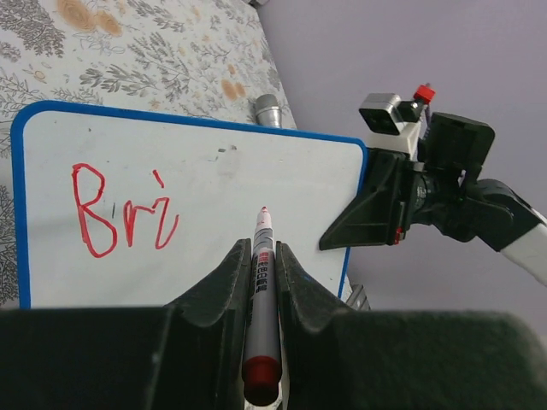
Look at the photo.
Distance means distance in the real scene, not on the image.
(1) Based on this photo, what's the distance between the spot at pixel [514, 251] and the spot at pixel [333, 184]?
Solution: about 23.6 centimeters
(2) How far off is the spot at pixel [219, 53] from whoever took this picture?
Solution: about 57.5 centimeters
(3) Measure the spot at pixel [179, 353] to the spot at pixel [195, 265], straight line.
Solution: about 23.7 centimeters
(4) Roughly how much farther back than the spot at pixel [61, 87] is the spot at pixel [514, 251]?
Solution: about 7.1 centimeters
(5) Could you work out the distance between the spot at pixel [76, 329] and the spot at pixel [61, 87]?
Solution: about 35.1 centimeters
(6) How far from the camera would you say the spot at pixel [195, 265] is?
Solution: about 27.0 centimeters
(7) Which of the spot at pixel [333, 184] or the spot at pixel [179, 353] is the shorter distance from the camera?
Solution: the spot at pixel [179, 353]
